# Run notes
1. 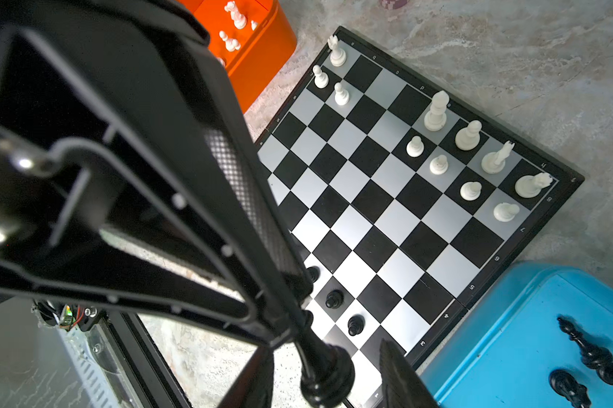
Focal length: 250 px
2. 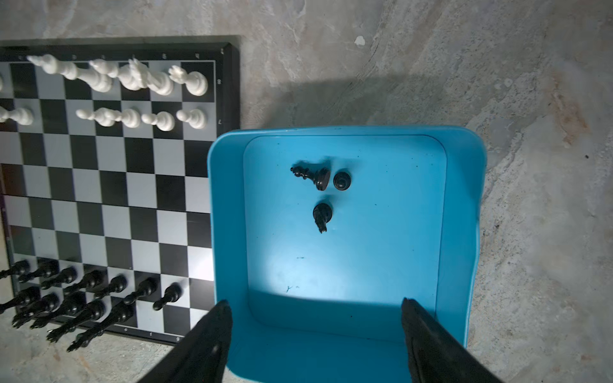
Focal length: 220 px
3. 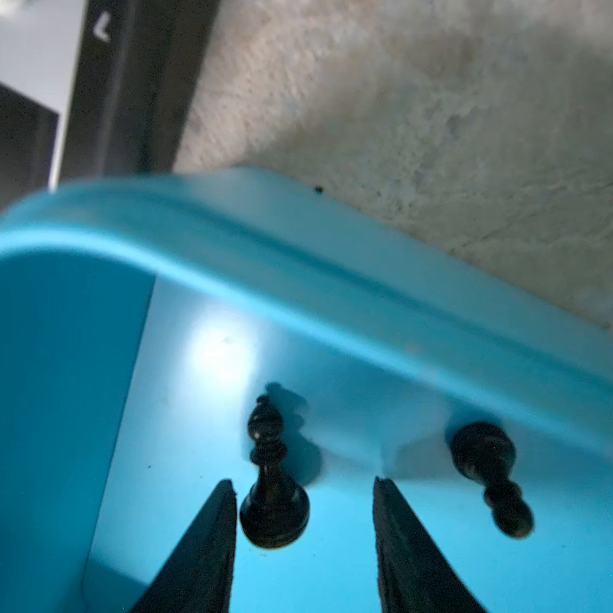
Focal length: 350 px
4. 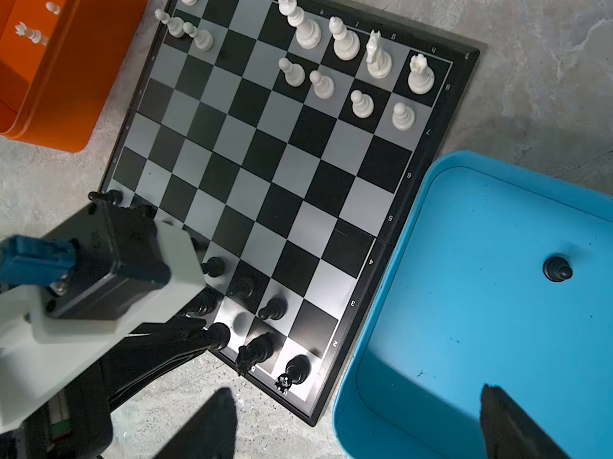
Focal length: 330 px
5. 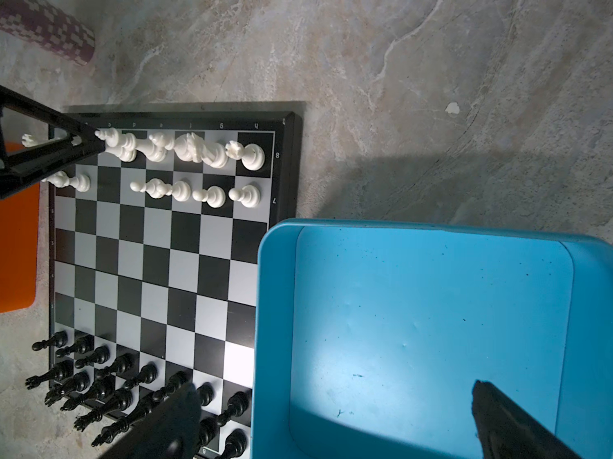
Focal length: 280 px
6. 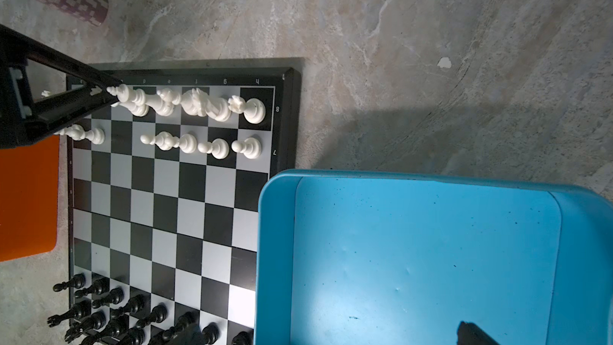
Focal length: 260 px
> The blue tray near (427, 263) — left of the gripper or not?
No
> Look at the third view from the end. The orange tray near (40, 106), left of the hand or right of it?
Left
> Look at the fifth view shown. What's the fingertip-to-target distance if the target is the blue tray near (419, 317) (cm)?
11.7 cm
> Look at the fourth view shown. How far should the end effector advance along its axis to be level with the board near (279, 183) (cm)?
18.5 cm
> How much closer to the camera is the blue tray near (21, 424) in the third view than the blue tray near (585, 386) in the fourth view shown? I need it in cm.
16.0 cm
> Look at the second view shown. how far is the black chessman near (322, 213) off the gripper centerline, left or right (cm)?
Right: 0.8 cm
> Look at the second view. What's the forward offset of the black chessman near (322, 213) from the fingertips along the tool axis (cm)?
9.4 cm
